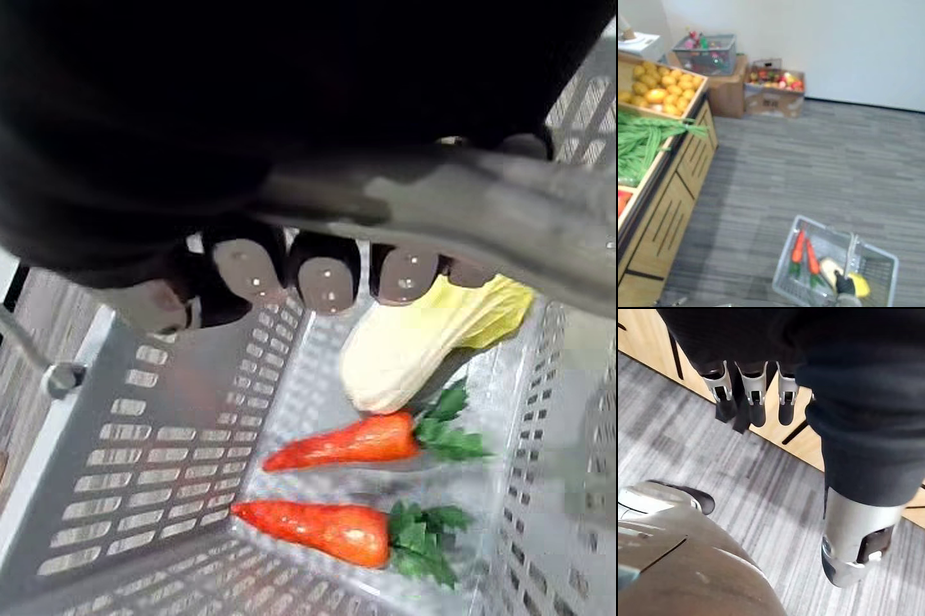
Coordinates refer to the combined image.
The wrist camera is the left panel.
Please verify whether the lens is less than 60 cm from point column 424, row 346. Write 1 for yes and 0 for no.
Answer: 1
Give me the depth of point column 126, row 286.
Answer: 8.1 cm
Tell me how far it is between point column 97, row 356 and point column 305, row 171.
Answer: 17.0 cm
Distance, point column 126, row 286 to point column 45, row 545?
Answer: 18.0 cm
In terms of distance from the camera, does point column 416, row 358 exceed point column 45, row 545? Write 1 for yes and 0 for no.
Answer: 1
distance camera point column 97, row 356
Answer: 19.5 cm
